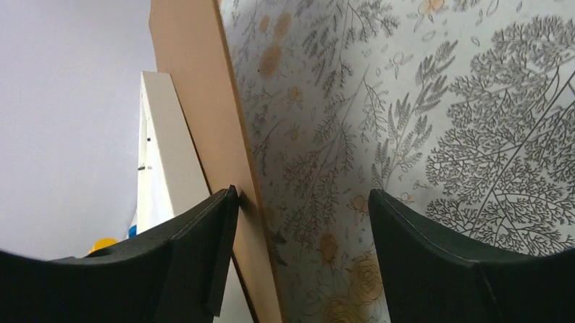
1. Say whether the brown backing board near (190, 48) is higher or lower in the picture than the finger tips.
In the picture, the brown backing board near (190, 48) appears higher than the finger tips.
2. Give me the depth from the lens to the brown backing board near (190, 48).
The distance between the camera and the brown backing board comes out to 0.190 m.
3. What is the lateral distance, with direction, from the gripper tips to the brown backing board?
Centering the tool tip on the brown backing board calls for a sideways translation of 0.070 m to the left.
